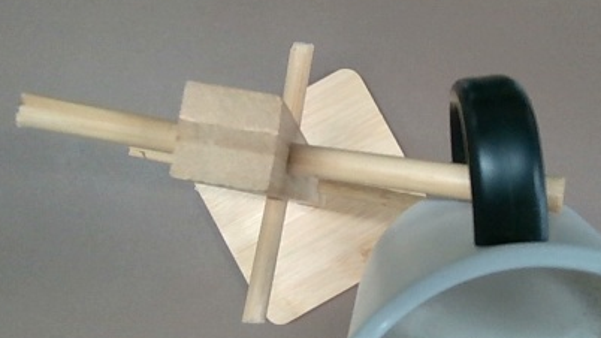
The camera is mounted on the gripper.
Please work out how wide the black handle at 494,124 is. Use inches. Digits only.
0.6

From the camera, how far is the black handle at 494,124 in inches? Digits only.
4.6

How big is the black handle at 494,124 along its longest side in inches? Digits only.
1.4

